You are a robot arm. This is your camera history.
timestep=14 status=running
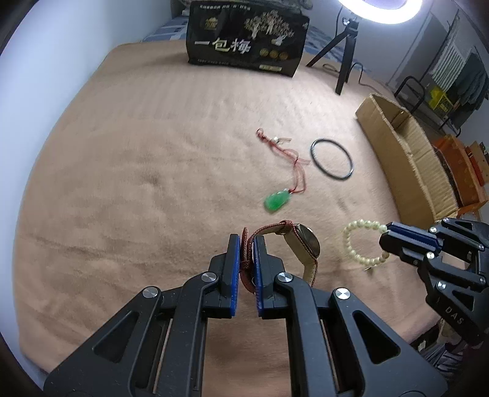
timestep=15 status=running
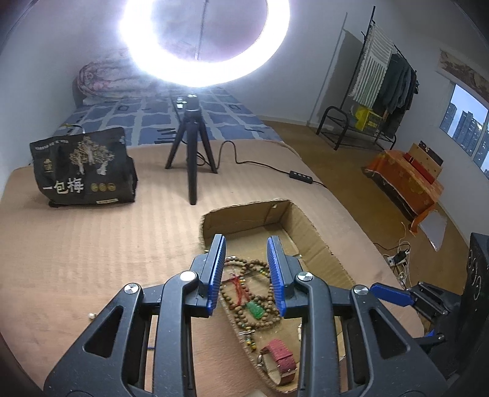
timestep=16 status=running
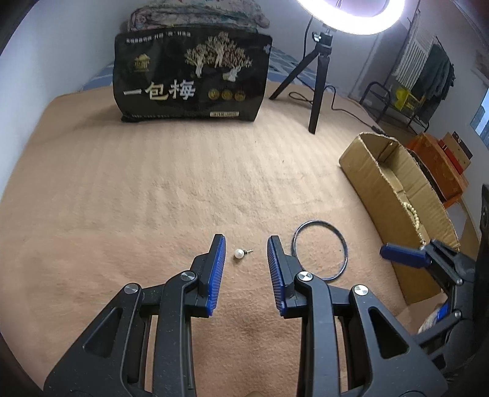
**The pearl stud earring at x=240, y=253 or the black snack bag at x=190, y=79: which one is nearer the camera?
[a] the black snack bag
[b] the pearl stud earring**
[b]

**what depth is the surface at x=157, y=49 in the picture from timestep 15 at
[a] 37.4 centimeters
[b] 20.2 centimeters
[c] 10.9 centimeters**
[b]

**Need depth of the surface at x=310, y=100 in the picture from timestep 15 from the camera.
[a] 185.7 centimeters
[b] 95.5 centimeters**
[a]

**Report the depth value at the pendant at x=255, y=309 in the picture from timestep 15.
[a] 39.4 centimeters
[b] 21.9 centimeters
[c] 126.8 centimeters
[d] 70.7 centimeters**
[b]

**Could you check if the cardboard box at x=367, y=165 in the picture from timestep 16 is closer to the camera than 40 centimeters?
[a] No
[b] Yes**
[b]

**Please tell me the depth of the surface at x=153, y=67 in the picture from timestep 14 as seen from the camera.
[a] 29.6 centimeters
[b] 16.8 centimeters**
[a]

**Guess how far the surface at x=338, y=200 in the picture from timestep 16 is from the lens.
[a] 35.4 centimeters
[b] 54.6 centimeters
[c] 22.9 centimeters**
[c]

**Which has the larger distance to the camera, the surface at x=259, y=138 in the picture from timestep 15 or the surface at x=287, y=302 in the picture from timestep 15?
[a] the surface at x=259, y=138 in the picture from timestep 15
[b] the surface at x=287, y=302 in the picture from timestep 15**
[a]

